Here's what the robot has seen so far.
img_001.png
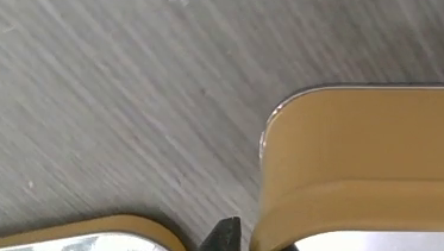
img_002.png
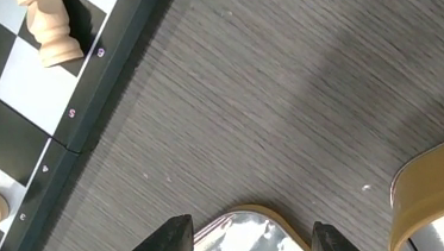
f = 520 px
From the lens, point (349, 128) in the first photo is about 13 cm away.
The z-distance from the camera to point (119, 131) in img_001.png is 16 cm.
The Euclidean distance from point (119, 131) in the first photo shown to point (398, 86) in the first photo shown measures 8 cm.
